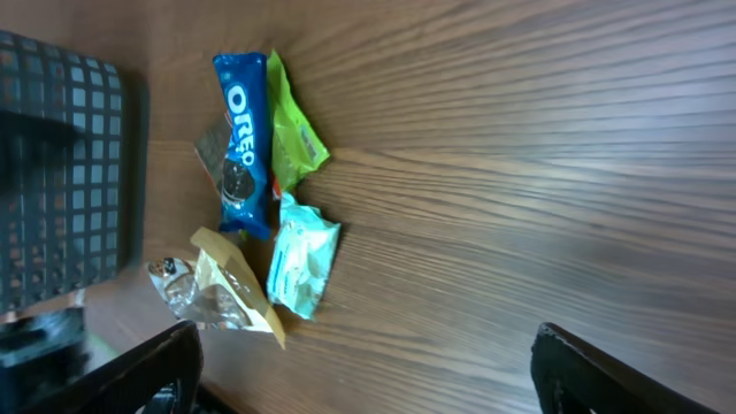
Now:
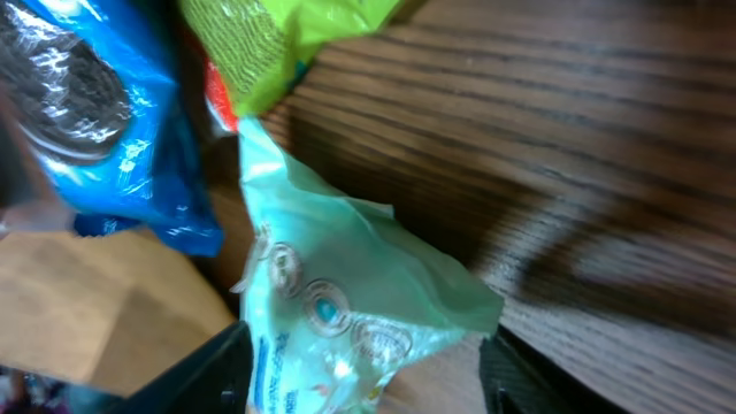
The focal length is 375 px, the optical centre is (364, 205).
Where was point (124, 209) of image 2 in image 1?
[243, 218]
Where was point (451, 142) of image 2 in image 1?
[335, 196]
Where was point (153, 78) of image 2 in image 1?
[261, 180]
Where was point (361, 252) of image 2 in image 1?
[310, 219]
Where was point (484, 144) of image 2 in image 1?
[342, 195]
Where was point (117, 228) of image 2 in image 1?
[235, 229]
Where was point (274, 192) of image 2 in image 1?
[289, 208]
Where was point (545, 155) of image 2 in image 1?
[353, 196]
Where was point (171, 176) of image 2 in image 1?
[259, 208]
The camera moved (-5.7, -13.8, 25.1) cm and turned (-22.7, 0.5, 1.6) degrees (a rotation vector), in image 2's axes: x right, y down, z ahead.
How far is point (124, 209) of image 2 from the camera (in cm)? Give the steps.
Same point in image 1: (243, 218)
Lens distortion: small
Corrected for the turn = (243, 218) rotated by (22.7, -0.5, -1.6) degrees = (229, 67)
Disparity in y = 67 - 209 = -142 px
Pixels from centre = 67 - 205 = -138 px
Depth = (focal length * move down - pixels from centre * move ahead) / disparity = (375 * (-13.8) - (-138) * 25.1) / (-142) = (-5175 - (-3463.8)) / (-142) = -1711.2 / (-142) = 12.1 cm
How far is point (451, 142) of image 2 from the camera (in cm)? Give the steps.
Same point in image 1: (335, 196)
Lens distortion: small
Corrected for the turn = (335, 196) rotated by (22.7, -0.5, -1.6) degrees = (326, 38)
Disparity in x = 326 - 451 = -125 px
Pixels from centre = 326 - 364 = -38 px
Depth = (focal length * move right - pixels from centre * move ahead) / disparity = (375 * (-5.7) - (-38) * 25.1) / (-125) = (-2137.5 - (-953.8)) / (-125) = -1183.7 / (-125) = 9.5 cm
